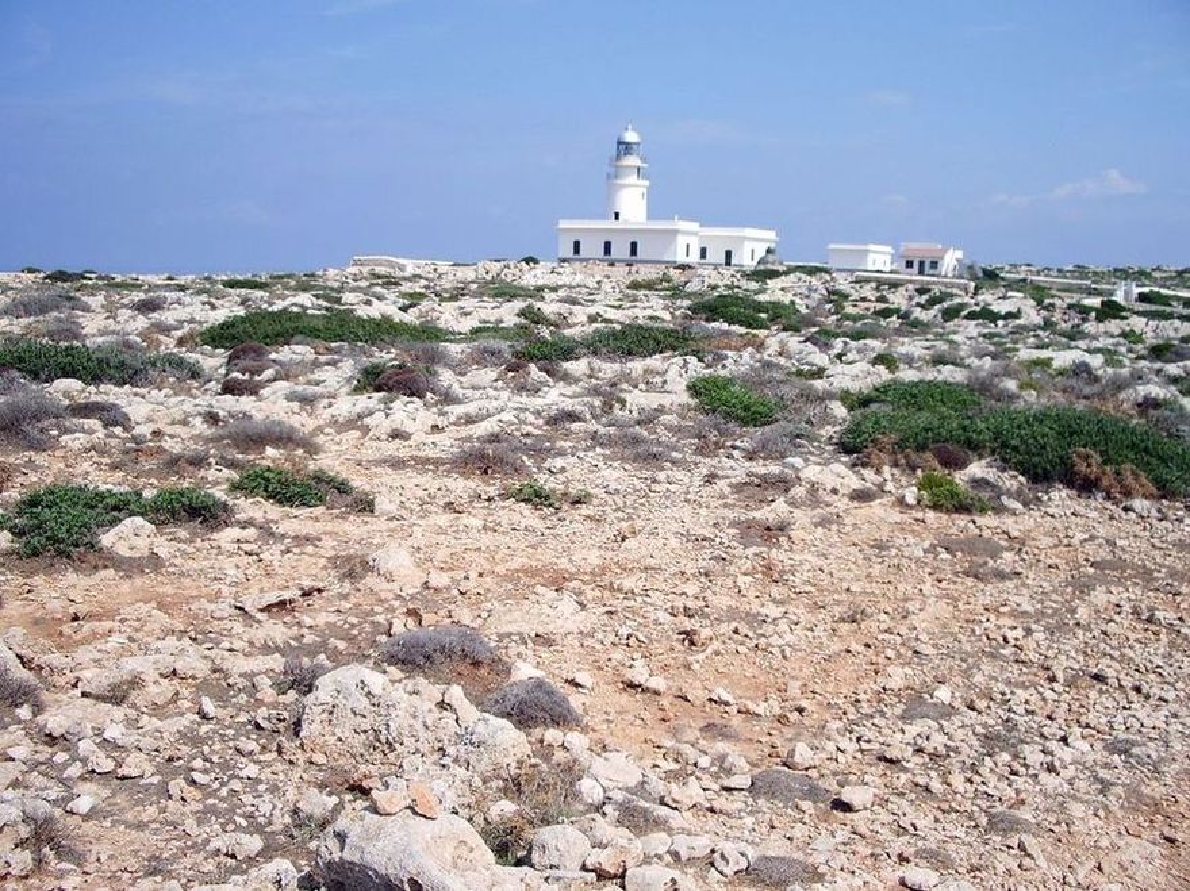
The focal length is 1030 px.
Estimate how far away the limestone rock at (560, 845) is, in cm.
435.2
